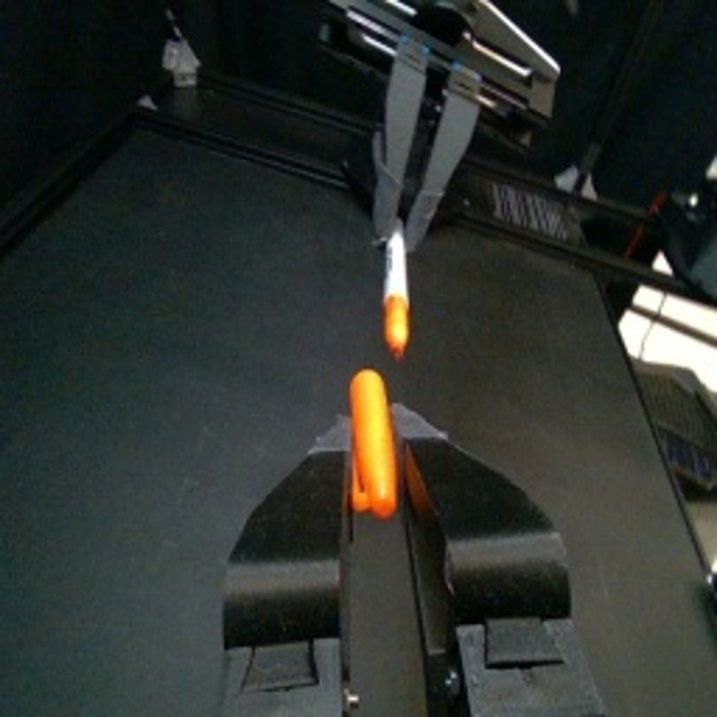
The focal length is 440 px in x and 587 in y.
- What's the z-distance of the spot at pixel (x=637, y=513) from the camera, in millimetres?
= 435
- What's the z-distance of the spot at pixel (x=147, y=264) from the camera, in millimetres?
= 501
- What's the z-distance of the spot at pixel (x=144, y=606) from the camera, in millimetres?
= 304
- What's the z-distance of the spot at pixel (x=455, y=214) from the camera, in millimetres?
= 674
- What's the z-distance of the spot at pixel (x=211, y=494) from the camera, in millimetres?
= 361
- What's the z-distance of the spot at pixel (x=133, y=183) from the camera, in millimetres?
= 587
